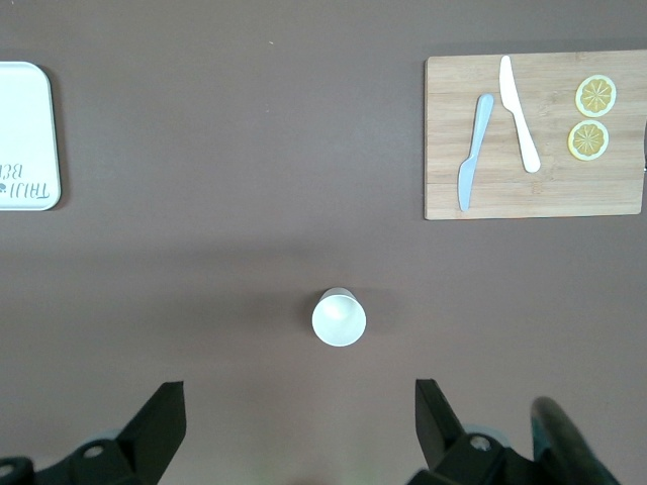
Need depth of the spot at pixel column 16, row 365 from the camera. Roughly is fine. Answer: 0.66 m
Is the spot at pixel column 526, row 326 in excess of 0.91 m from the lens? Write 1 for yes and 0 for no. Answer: 0
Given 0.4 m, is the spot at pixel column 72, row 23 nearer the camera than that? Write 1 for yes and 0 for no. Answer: 0
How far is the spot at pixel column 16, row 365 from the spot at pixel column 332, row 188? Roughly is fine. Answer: 0.61 m
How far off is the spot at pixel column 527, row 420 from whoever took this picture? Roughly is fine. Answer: 0.66 m
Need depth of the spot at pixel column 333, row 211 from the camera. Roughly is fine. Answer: 0.61 m
